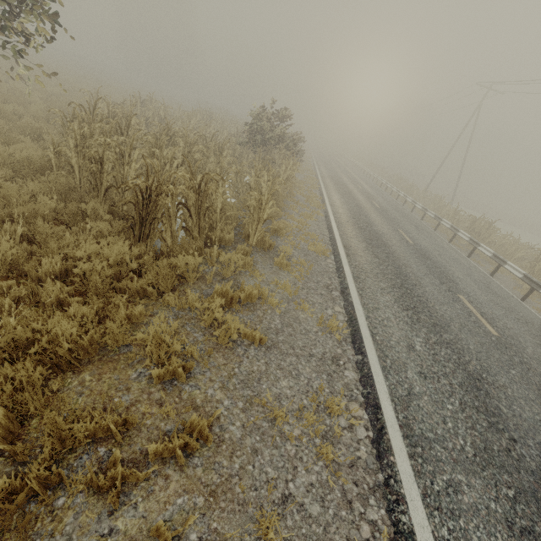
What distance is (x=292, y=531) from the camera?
2400 mm

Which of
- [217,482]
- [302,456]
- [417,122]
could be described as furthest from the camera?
[417,122]

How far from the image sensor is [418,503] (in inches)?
109

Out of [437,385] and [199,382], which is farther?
[437,385]

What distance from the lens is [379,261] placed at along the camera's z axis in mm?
8500

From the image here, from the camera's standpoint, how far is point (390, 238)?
11.2 metres

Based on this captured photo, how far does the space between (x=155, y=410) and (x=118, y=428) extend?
386 millimetres

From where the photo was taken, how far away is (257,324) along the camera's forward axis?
180 inches

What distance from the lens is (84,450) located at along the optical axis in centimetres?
243

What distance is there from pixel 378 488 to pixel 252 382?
177 centimetres

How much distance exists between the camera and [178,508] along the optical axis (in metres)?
2.29

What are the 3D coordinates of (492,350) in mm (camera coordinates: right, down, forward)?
(4758, 1713, 5801)

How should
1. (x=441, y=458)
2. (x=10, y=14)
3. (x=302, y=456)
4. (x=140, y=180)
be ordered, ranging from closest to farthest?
(x=302, y=456)
(x=441, y=458)
(x=140, y=180)
(x=10, y=14)

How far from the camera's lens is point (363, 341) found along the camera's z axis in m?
4.87

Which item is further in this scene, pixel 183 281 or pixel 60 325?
pixel 183 281

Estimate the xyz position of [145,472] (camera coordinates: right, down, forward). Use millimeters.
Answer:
(-1023, 1654, 2219)

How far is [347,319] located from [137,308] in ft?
12.7

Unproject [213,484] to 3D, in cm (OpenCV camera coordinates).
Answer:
(-53, 199, 251)

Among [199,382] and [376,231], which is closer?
[199,382]

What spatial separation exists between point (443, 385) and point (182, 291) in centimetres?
462

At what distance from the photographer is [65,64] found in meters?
31.1
